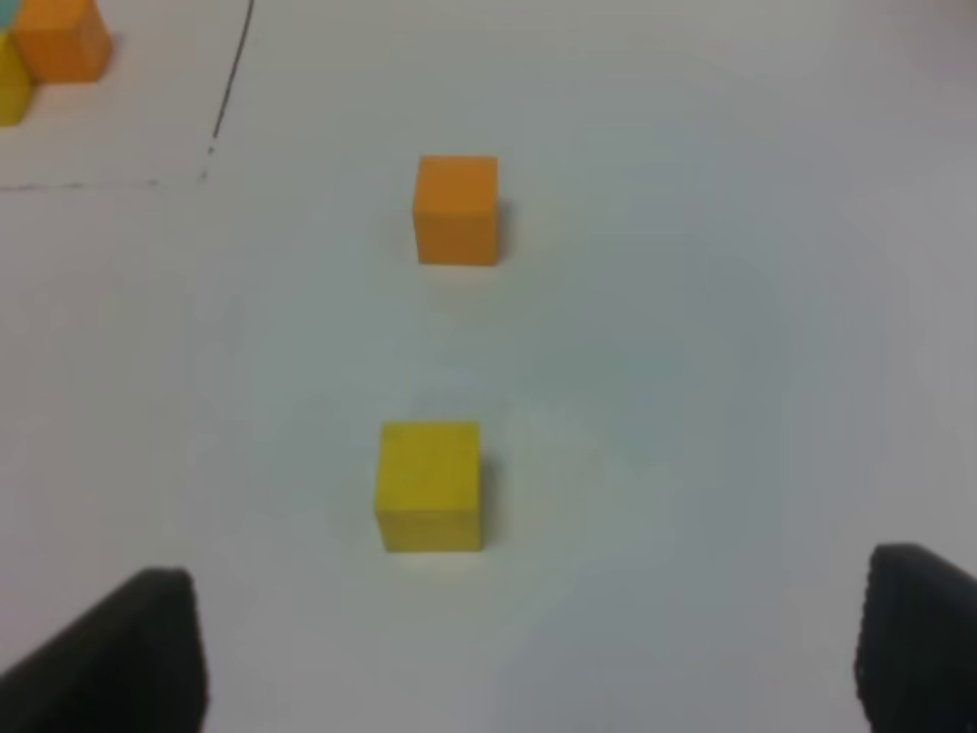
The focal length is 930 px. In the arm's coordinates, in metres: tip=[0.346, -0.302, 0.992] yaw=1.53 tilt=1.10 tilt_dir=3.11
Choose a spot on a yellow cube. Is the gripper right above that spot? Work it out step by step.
Yellow cube: pixel (425, 504)
Where the gripper would land: below the picture
Error right in the picture ≈ -0.021 m
Error up in the picture ≈ 0.130 m
Picture right, in the arm's axes = (cos(yaw), sin(yaw)) = (cos(1.53), sin(1.53)) = (0.041, 0.999)
Picture up, in the arm's axes = (-sin(yaw), cos(yaw)) = (-0.999, 0.041)
Move = error right * picture right + error up * picture up = -0.021 * (0.041, 0.999) + 0.130 * (-0.999, 0.041) = (-0.131, -0.016) m
Target = tip + move = (0.346, -0.302) + (-0.131, -0.016) = (0.215, -0.318) m
Distance to move = sqrt((-0.131)^2 + (-0.016)^2) = 0.132 m
Lined up (within 0.02 m)? 0.132 >= 0.02, so no
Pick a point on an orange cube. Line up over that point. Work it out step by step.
Orange cube: pixel (455, 194)
Where the gripper would land: below the picture
Error right in the picture ≈ -0.010 m
Error up in the picture ≈ 0.290 m
Picture right, in the arm's axes = (cos(yaw), sin(yaw)) = (cos(1.53), sin(1.53)) = (0.041, 0.999)
Picture up, in the arm's axes = (-sin(yaw), cos(yaw)) = (-0.999, 0.041)
Move = error right * picture right + error up * picture up = -0.010 * (0.041, 0.999) + 0.290 * (-0.999, 0.041) = (-0.290, 0.002) m
Target = tip + move = (0.346, -0.302) + (-0.290, 0.002) = (0.056, -0.300) m
Distance to move = sqrt((-0.290)^2 + 0.002^2) = 0.290 m
Lined up before moving (within 0.02 m)? 0.290 >= 0.02, so no
